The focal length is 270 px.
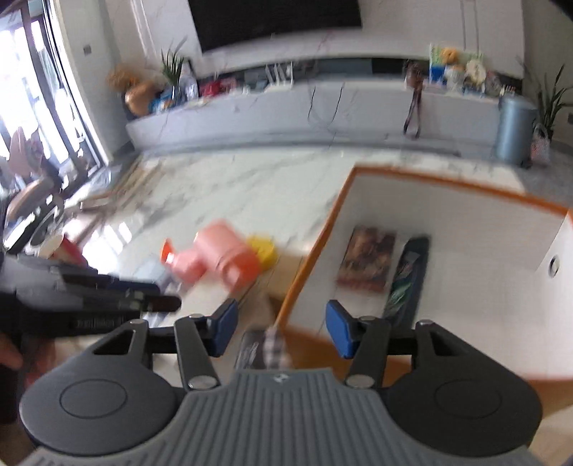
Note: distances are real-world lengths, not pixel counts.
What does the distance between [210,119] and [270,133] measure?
20.50 inches

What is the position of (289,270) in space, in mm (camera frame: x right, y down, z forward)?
(8, 29, 279)

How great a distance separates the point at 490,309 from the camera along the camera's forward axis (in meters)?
0.246

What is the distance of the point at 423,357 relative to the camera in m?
0.064

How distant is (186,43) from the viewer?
5.415ft

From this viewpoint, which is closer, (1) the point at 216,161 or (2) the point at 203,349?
(2) the point at 203,349

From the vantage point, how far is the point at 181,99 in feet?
6.338

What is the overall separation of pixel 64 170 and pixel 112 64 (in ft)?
4.384

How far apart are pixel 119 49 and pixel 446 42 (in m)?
2.846

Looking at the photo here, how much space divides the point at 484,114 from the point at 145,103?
2.692m

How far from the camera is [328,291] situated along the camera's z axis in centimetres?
27.9

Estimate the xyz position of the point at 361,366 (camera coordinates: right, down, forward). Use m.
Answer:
(0.021, 0.033, 0.064)

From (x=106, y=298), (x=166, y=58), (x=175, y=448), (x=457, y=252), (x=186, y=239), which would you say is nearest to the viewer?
(x=175, y=448)

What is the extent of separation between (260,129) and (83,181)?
1847 millimetres

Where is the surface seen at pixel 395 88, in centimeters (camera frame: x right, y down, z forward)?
(69.3, -94.7, 135.2)

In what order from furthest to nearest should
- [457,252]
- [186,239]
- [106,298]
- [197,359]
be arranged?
[186,239] → [457,252] → [106,298] → [197,359]

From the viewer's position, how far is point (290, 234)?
40.7cm

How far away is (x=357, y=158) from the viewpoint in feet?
1.777

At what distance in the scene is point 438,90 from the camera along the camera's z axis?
1.262 m

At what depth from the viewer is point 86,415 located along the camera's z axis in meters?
0.036

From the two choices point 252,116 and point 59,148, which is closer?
point 252,116

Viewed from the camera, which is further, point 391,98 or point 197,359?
point 391,98

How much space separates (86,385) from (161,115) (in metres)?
2.481
